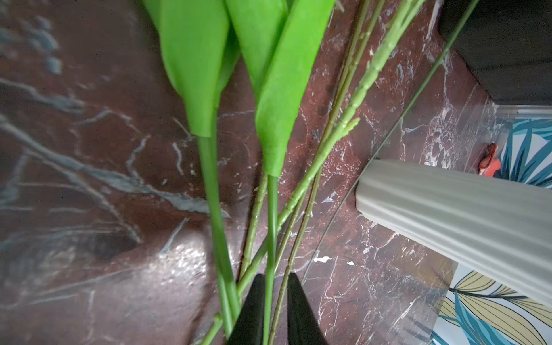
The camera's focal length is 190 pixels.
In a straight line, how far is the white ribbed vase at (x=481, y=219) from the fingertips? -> Around 12.1 centimetres to the white ribbed vase at (x=481, y=219).
